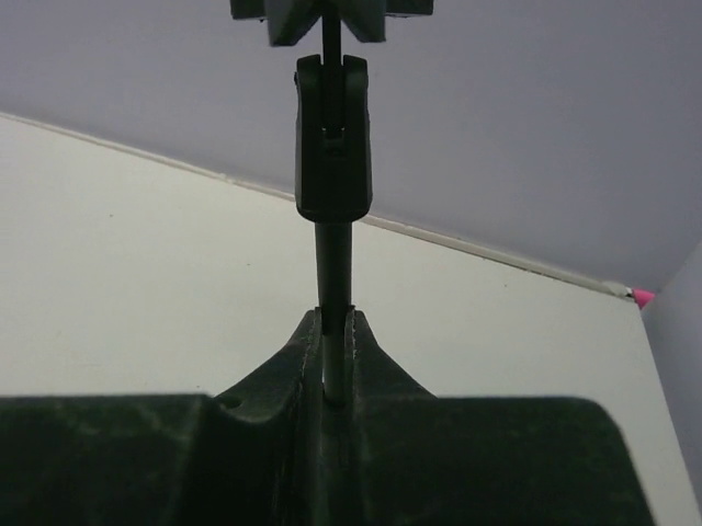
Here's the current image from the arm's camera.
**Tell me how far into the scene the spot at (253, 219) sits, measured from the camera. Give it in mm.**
approx. 504 mm

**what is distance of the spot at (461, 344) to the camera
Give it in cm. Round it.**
approx. 41 cm

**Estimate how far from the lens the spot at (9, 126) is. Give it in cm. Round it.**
approx. 57 cm

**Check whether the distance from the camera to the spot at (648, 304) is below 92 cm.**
yes

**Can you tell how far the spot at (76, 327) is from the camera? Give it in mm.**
approx. 361 mm

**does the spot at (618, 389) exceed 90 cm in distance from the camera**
no

